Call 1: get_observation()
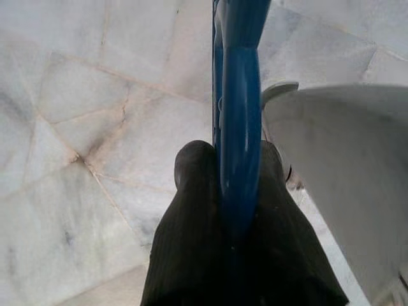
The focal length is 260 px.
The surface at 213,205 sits 64 millimeters from the camera.
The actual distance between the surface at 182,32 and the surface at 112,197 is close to 418 millimeters.
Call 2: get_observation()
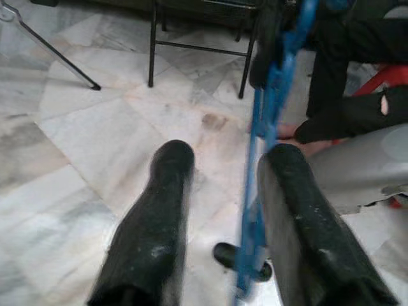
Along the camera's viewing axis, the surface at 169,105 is 1086 millimeters out.
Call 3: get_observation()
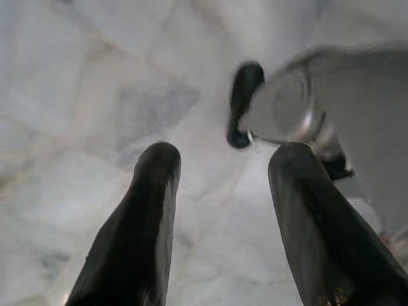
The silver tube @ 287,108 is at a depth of 250 millimeters.
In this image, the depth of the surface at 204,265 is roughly 669 millimeters.
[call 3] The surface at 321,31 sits 533 millimeters from the camera.
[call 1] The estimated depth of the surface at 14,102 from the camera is 580 millimeters.
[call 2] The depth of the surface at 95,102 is 1035 millimeters.
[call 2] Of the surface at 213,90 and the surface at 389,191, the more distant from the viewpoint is the surface at 213,90.
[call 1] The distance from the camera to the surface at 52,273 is 676 millimeters.
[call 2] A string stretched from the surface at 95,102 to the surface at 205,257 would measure 733 millimeters.
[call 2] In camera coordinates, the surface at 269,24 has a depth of 224 millimeters.
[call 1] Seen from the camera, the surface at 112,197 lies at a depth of 631 millimeters.
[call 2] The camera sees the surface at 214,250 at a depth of 836 millimeters.
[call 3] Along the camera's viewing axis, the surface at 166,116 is 564 millimeters out.
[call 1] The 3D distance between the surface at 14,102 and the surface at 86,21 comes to 249 millimeters.
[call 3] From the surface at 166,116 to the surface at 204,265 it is 394 millimeters.
